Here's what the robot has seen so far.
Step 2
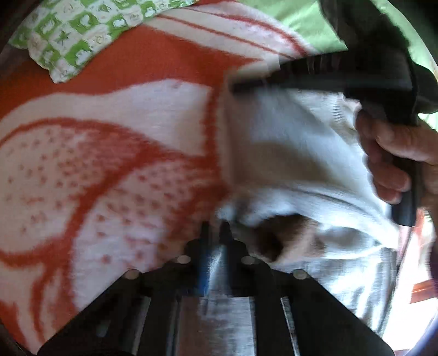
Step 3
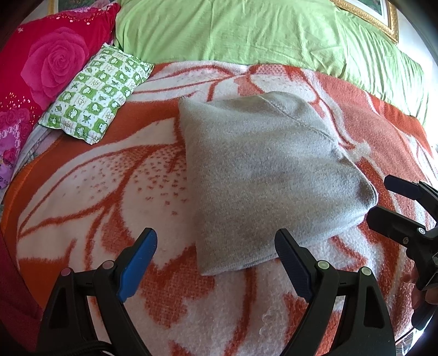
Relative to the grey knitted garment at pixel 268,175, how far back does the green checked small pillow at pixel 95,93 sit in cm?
15.0 centimeters.

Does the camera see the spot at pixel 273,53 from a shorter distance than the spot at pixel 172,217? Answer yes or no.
No.

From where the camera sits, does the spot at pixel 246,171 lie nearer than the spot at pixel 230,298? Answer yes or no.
No.

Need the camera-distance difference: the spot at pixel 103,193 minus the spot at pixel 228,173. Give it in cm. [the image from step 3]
5.1 centimeters.

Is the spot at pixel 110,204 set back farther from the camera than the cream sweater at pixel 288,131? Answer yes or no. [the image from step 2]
No.

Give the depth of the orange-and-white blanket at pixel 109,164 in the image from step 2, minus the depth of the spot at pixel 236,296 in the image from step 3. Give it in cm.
-3.2 centimeters.

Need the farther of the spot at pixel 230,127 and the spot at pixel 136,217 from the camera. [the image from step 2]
The spot at pixel 230,127.

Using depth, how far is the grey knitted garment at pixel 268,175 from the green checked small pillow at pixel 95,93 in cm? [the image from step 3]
49.0 centimeters.

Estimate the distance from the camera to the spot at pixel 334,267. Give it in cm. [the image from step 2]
12.3 centimeters.

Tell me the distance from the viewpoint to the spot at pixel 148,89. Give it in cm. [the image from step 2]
14.3 centimeters.

